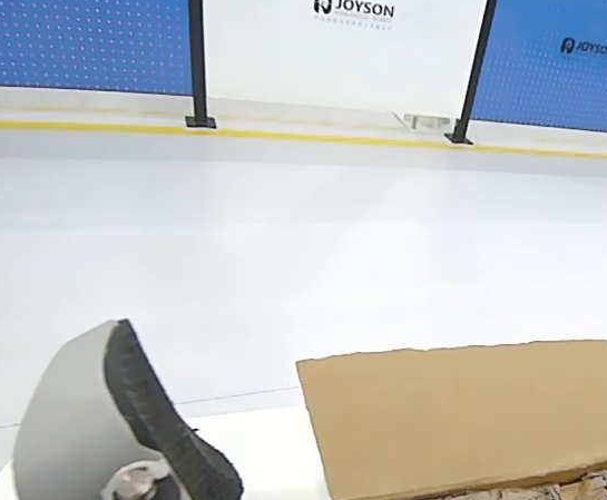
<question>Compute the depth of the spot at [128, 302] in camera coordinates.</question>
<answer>approximately 1624 mm</answer>
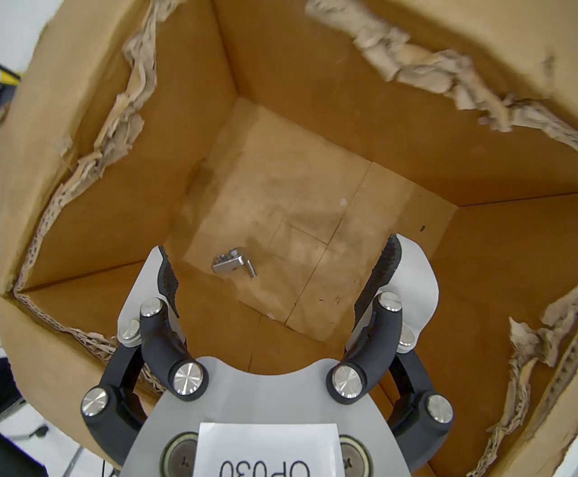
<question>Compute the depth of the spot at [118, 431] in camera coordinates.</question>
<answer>approximately 68 mm</answer>
